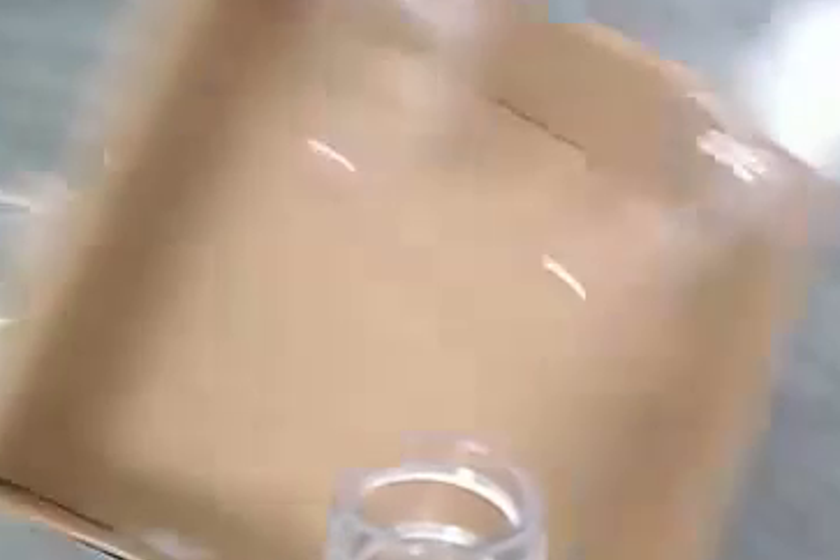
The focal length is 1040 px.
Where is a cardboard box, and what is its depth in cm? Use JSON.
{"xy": [255, 304], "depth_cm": 28.0}
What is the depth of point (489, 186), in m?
0.30
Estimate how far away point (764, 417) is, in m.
0.30
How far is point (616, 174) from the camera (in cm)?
30.2
